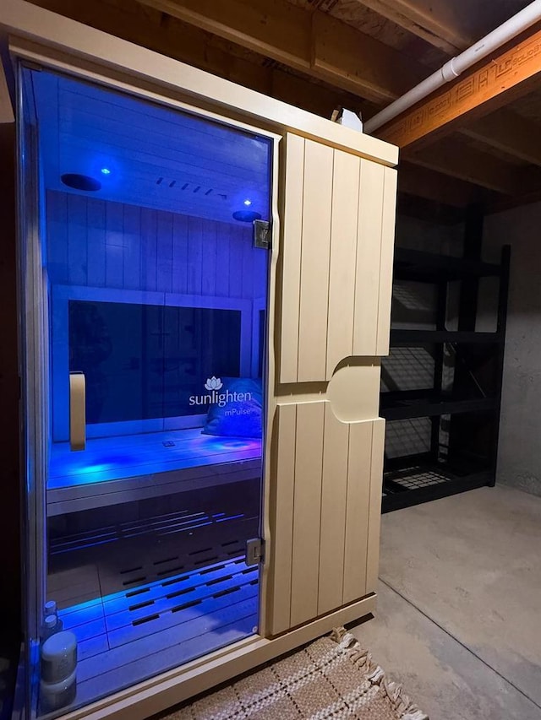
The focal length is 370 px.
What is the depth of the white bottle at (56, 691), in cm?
98.6
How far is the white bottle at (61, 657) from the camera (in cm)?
101.4
